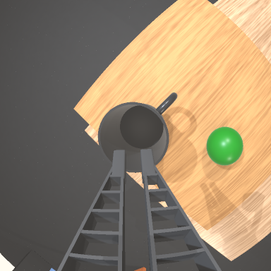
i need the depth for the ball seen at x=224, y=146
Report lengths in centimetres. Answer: 22.3 cm.
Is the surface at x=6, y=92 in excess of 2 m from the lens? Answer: No.
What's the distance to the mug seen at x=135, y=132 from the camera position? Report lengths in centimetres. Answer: 29.9 cm.
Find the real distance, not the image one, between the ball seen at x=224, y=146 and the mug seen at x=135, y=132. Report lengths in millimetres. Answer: 158 mm.
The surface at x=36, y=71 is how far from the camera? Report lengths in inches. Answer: 46.8 in.
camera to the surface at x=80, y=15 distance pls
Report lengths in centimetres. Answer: 105.1 cm.
